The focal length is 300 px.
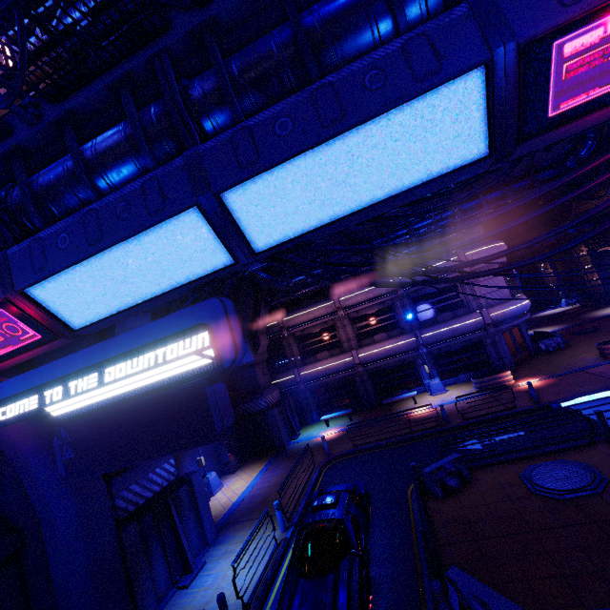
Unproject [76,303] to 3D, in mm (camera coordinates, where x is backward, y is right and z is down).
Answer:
(-6902, -5166, -32)

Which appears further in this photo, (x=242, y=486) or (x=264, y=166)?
(x=242, y=486)

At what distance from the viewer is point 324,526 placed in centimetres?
838

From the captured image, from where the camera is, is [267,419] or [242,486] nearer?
[242,486]

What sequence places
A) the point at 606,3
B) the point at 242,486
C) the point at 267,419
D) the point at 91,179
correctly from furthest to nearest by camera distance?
the point at 267,419, the point at 242,486, the point at 91,179, the point at 606,3

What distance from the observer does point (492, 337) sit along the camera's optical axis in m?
22.3

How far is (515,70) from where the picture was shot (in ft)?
14.5

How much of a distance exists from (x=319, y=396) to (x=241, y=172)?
23071mm

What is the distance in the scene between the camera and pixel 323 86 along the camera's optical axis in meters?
4.94

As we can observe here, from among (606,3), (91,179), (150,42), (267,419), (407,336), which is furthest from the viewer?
(407,336)

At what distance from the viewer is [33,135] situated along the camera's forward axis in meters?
6.45

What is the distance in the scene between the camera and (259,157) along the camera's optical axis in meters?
5.18

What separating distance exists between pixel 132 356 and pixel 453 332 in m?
22.5

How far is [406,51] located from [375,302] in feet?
66.4

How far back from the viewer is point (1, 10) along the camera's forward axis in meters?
3.41

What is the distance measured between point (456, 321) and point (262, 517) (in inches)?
720

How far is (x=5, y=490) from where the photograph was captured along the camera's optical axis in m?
8.89

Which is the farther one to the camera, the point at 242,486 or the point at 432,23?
the point at 242,486

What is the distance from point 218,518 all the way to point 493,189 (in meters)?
21.4

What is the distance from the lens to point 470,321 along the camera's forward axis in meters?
22.1

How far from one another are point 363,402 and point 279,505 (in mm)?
14055

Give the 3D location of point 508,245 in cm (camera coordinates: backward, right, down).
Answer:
(-2953, 1970, -577)

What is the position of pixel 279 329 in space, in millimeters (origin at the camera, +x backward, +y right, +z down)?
(-25953, -2149, 2068)
